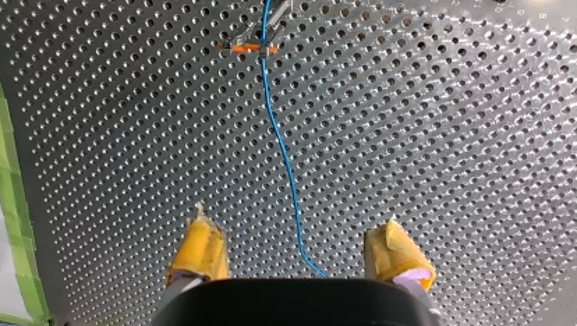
In camera coordinates, the spot at pixel (252, 197) has a depth of 54.6 centimetres.
The camera is separated from the spot at pixel (523, 106) by 43.7 centimetres.
distance from the spot at pixel (252, 197) to the spot at pixel (307, 68) is roughly 18.6 centimetres
The front-to-back separation from the spot at pixel (562, 127) back to the spot at pixel (140, 188) is 12.3 centimetres.
From the viewpoint of this photo, the spot at pixel (307, 68) is 44.9 centimetres away.
The range from the camera to the spot at pixel (163, 74) is 47.6 centimetres.
